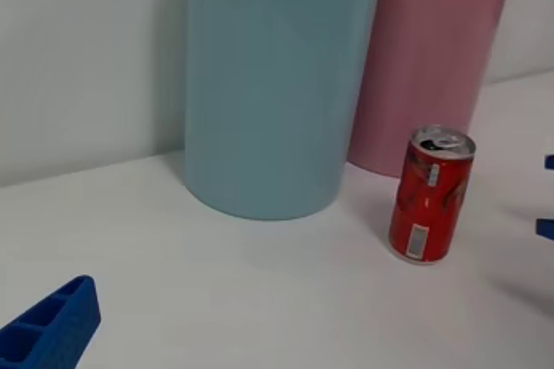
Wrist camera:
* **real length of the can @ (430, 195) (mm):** 107
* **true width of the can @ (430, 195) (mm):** 50
